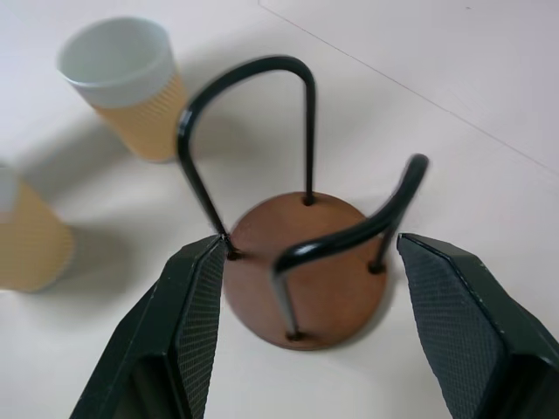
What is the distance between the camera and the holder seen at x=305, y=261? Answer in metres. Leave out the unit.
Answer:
0.103
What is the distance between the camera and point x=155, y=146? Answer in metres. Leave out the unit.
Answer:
0.264
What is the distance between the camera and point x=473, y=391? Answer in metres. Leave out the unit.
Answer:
0.066
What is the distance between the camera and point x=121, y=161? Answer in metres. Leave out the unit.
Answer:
0.291
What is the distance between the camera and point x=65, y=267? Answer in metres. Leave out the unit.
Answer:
0.235
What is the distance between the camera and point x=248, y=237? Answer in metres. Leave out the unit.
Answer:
0.238
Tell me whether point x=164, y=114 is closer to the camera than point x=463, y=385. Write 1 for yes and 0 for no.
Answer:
0
